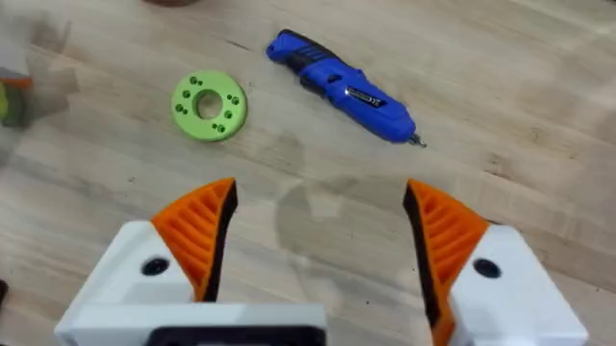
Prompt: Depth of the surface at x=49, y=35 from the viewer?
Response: 17.6 in

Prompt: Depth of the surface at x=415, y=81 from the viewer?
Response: 17.8 in

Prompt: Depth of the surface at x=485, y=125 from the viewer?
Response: 17.7 in

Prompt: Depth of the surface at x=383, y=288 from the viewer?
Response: 17.4 in

